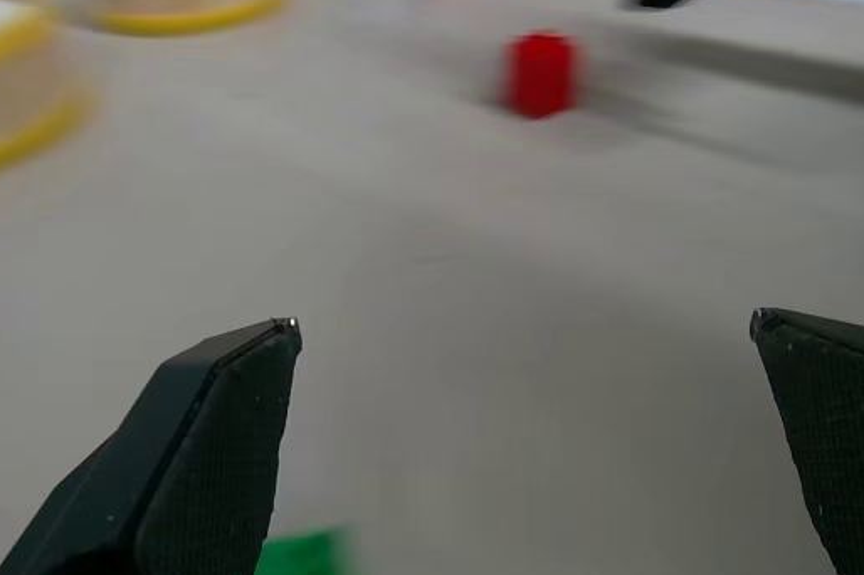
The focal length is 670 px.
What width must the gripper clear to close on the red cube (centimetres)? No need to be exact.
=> 4 cm
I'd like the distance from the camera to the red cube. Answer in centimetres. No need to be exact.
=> 36 cm
